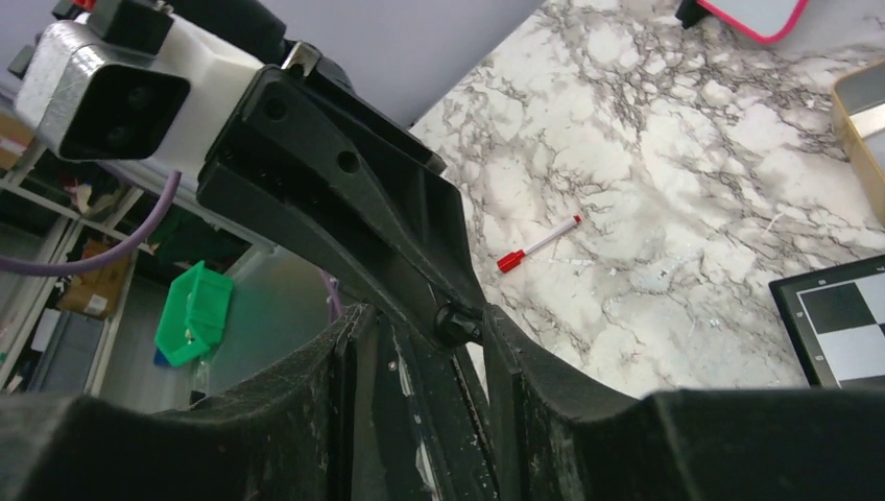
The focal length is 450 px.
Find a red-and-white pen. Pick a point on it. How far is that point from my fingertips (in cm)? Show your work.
Where the fingertips would meet: pixel (428, 310), depth ≈ 14.9 cm
Red-and-white pen: pixel (511, 260), depth ≈ 51.2 cm
Forward = object depth − fingertip depth = 51.2 − 14.9 = 36.3 cm
Right of the fingertips ≈ 8.1 cm
Down from the fingertips ≈ -1.1 cm
Straight-line distance = √(forward² + right² + down²) = √(36.3² + 8.1² + (-1.1)²) = 37.2 cm
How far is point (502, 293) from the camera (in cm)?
51.3
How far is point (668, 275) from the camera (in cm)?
40.5
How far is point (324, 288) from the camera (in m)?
0.738
